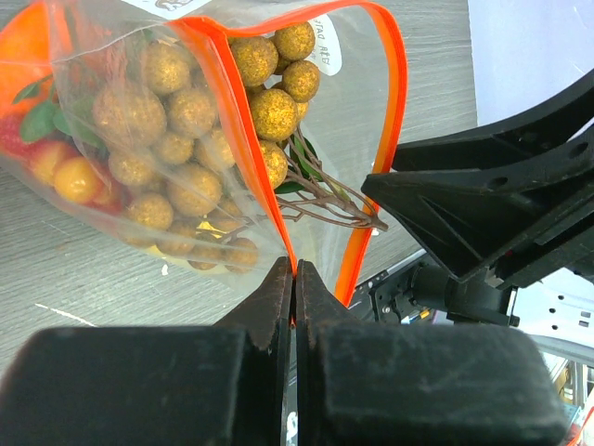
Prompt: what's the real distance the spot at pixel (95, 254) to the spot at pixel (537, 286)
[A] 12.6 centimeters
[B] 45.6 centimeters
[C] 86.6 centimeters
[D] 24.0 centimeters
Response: [B] 45.6 centimeters

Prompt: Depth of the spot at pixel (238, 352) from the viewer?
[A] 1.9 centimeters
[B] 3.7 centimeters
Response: [B] 3.7 centimeters

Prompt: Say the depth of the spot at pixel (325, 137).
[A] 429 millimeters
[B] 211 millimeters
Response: [A] 429 millimeters

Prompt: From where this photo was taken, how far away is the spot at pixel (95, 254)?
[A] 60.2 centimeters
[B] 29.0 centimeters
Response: [B] 29.0 centimeters

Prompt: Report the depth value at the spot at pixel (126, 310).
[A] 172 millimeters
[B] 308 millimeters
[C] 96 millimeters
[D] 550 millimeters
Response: [B] 308 millimeters

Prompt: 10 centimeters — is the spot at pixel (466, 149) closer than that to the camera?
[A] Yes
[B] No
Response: [B] No

